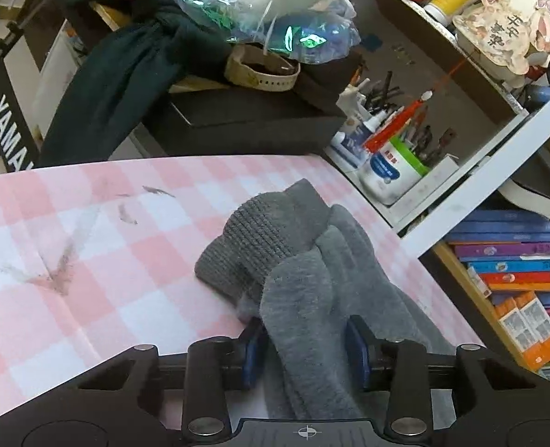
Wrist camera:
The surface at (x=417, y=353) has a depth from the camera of 8.8 centimeters.
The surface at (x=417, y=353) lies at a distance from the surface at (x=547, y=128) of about 50.1 centimeters.
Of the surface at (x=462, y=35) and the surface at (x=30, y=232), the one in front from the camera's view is the surface at (x=30, y=232).
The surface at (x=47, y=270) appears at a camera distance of 11.2 centimeters.
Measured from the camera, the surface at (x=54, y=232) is 12.5 centimeters away.
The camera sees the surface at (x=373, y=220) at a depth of 46.8 centimeters.
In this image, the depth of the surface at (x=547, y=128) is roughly 38.2 centimeters.
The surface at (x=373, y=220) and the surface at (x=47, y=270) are 42.2 centimeters apart.
